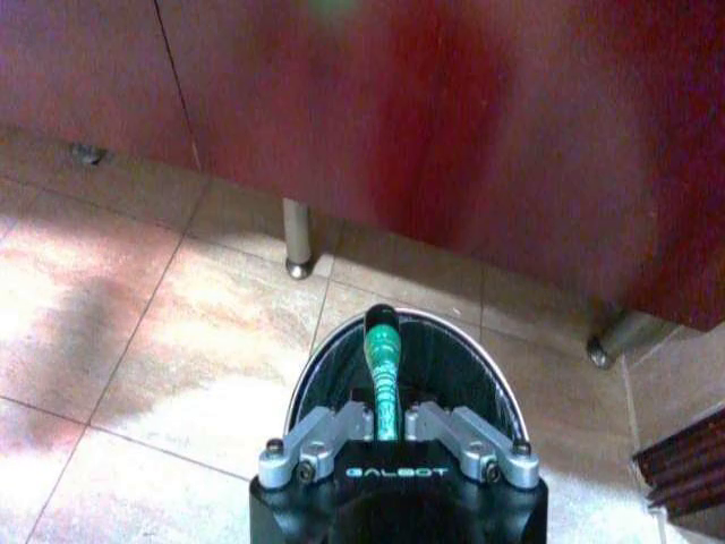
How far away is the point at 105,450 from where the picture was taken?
56.5 cm

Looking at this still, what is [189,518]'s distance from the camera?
0.537m

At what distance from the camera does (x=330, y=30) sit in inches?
15.40

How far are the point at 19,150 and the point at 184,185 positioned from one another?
373mm

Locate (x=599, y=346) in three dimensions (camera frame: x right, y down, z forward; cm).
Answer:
(46.2, 9.8, 72.1)

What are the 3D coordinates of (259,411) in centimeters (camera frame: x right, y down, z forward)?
(-17.8, 16.7, 61.8)

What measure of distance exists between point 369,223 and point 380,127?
5.09 inches

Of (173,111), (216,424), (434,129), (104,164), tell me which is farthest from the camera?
(104,164)

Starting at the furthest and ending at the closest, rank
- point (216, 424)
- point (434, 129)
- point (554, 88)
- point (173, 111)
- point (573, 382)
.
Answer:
point (573, 382) → point (216, 424) → point (173, 111) → point (434, 129) → point (554, 88)

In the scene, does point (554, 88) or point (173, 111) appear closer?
point (554, 88)

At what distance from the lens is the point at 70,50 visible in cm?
46.9

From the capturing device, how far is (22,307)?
2.145ft

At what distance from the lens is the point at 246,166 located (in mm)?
534

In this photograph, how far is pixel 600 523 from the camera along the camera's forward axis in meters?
0.595

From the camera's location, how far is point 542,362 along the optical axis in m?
0.718

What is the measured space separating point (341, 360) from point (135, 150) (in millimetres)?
420

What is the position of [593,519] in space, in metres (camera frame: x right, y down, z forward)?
(0.371, 0.294, 0.596)

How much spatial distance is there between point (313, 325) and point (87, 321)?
0.402 meters

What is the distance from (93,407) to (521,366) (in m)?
0.753

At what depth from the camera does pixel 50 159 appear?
2.674ft

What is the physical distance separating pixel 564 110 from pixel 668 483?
493 mm

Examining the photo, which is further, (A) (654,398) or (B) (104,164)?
(B) (104,164)

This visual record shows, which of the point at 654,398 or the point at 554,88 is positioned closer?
the point at 554,88
